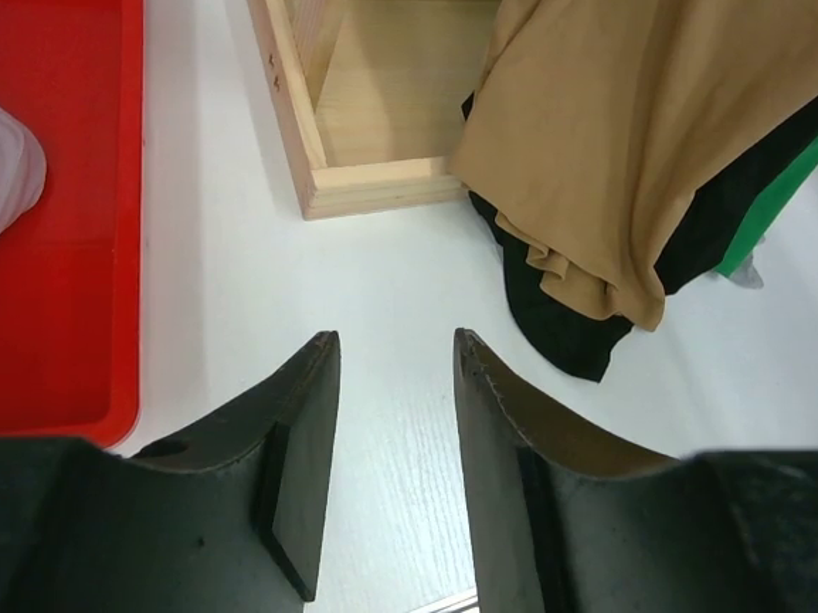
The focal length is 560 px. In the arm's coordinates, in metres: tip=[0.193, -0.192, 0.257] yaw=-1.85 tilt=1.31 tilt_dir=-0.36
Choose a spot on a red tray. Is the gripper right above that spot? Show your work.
Red tray: at (36, 13)
Going straight down, the gripper lands at: (281, 450)
Gap right in the picture ≈ -0.219 m
Gap up in the picture ≈ 0.312 m
Picture right, in the arm's axes = (cos(yaw), sin(yaw)) = (cos(-1.85), sin(-1.85)) = (-0.276, -0.961)
Picture up, in the arm's axes = (-sin(yaw), cos(yaw)) = (0.961, -0.276)
Move = gap right × picture right + gap up × picture up = -0.219 × (-0.276, -0.961) + 0.312 × (0.961, -0.276) = (0.360, 0.124) m
Target = tip + move = (0.193, -0.192) + (0.360, 0.124) = (0.553, -0.068) m
Length of the move = √(0.360² + 0.124²) = 0.381 m
Lined up (within 0.02 m)? 0.381 ≥ 0.02, so no
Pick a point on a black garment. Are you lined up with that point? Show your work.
Black garment: at (574, 342)
Going straight down, the gripper lands at: (281, 450)
Gap right in the picture ≈ 0.225 m
Gap up in the picture ≈ 0.092 m
Picture right, in the arm's axes = (cos(yaw), sin(yaw)) = (cos(-1.85), sin(-1.85)) = (-0.276, -0.961)
Picture up, in the arm's axes = (-sin(yaw), cos(yaw)) = (0.961, -0.276)
Move = gap right × picture right + gap up × picture up = 0.225 × (-0.276, -0.961) + 0.092 × (0.961, -0.276) = (0.026, -0.242) m
Target = tip + move = (0.193, -0.192) + (0.026, -0.242) = (0.219, -0.434) m
Length of the move = √(0.026² + (-0.242)²) = 0.243 m
Lined up (within 0.02 m)? 0.243 ≥ 0.02, so no
